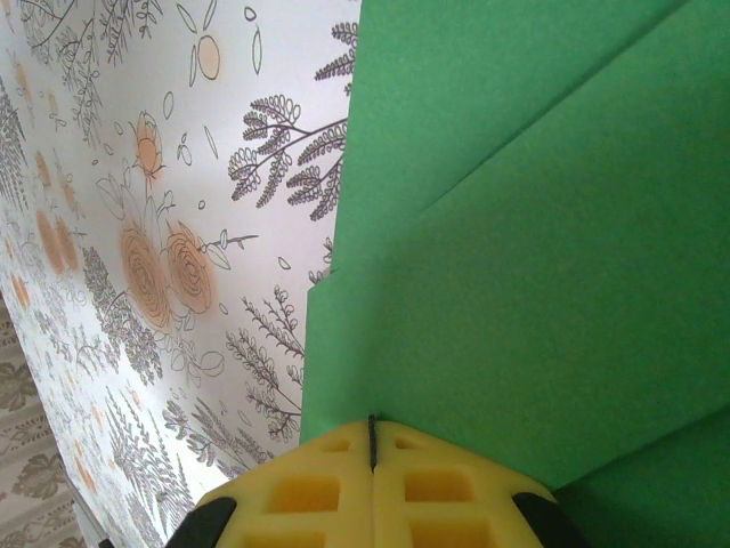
Tell me the distance from the viewpoint to the folded bright green paper sheet at pixel (546, 263). Roughly is fine. Use a full sentence. Answer: The range from the camera to the folded bright green paper sheet at pixel (546, 263) is 59 millimetres.
So how far is the folded bright green paper sheet at pixel (546, 263) from the spot at pixel (351, 386)? Roughly is fine. Use a full sentence. Answer: Taking depth into account, the folded bright green paper sheet at pixel (546, 263) and the spot at pixel (351, 386) are 52 millimetres apart.
Quick one: depth of the spot at pixel (142, 331)? Roughly is fine. Use a full sentence. Answer: The distance from the camera to the spot at pixel (142, 331) is 188 millimetres.
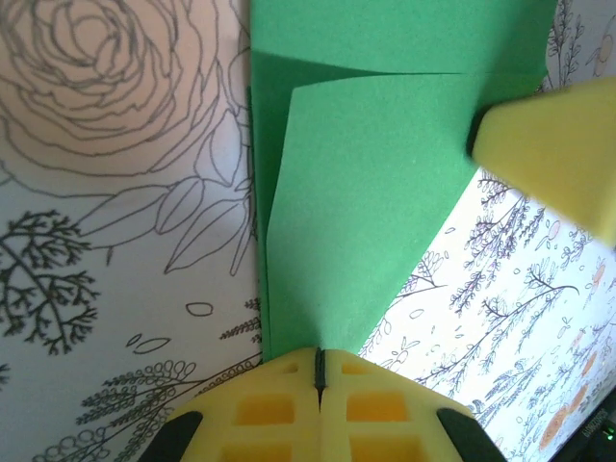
Tell me the distance from the viewpoint to the paper at pixel (351, 212). Roughly is fine. Use a full sentence. Answer: The range from the camera to the paper at pixel (351, 212) is 84 millimetres.
So how far is the paper at pixel (351, 212) from the spot at pixel (464, 143)? Roughly is fine. Use a full sentence. Answer: Taking depth into account, the paper at pixel (351, 212) and the spot at pixel (464, 143) are 40 millimetres apart.
Quick one: depth of the spot at pixel (259, 161)? Roughly is fine. Use a full sentence. Answer: The distance from the camera to the spot at pixel (259, 161) is 68 millimetres.
